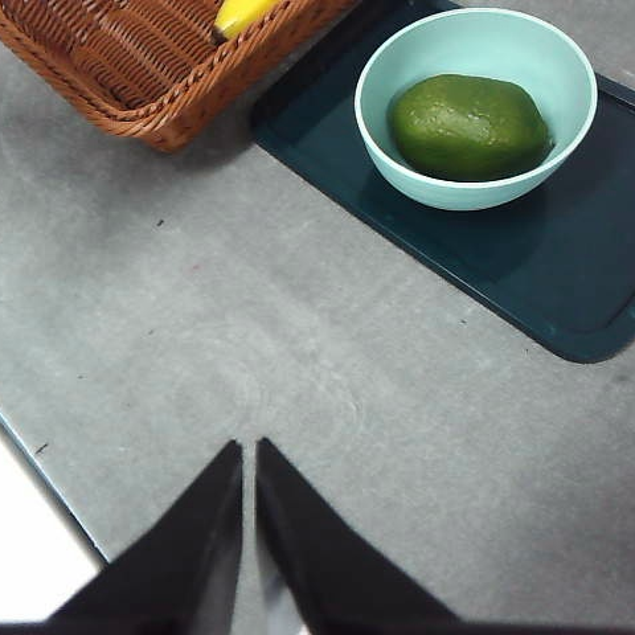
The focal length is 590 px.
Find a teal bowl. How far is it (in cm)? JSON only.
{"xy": [381, 60], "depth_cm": 33.0}
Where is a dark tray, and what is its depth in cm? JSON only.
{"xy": [592, 285], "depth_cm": 31.6}
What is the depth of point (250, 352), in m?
0.34
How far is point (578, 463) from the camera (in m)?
0.29
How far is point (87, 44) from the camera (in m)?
0.46
